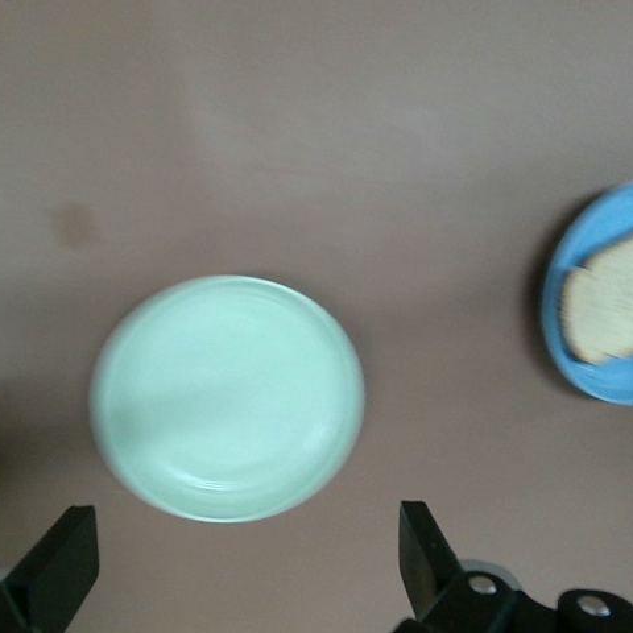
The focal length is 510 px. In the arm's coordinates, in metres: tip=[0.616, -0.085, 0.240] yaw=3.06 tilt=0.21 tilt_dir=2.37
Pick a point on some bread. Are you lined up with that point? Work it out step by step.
Bread: at (632, 297)
Spot straight below the gripper: (220, 336)
Error right in the image ≈ 0.357 m
Error up in the image ≈ 0.016 m
Image right, in the arm's axes = (cos(yaw), sin(yaw)) = (cos(3.06), sin(3.06)) = (-0.997, 0.082)
Image up, in the arm's axes = (-sin(yaw), cos(yaw)) = (-0.082, -0.997)
Move = error right × image right + error up × image up = 0.357 × (-0.997, 0.082) + 0.016 × (-0.082, -0.997) = (-0.357, 0.013) m
Goal = tip + move = (0.616, -0.085) + (-0.357, 0.013) = (0.259, -0.072) m
Distance to move = √((-0.357)² + 0.013²) = 0.357 m
Lined up (within 0.02 m)? 0.357 ≥ 0.02, so no
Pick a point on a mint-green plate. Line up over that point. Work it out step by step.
Mint-green plate: at (228, 388)
Spot straight below the gripper: (220, 336)
Error right in the image ≈ 0.005 m
Error up in the image ≈ -0.043 m
Image right, in the arm's axes = (cos(yaw), sin(yaw)) = (cos(3.06), sin(3.06)) = (-0.997, 0.082)
Image up, in the arm's axes = (-sin(yaw), cos(yaw)) = (-0.082, -0.997)
Move = error right × image right + error up × image up = 0.005 × (-0.997, 0.082) + (-0.043) × (-0.082, -0.997) = (-0.001, 0.043) m
Goal = tip + move = (0.616, -0.085) + (-0.001, 0.043) = (0.615, -0.042) m
Distance to move = √((-0.001)² + 0.043²) = 0.043 m
Lined up before the move (within 0.02 m)? 0.043 ≥ 0.02, so no
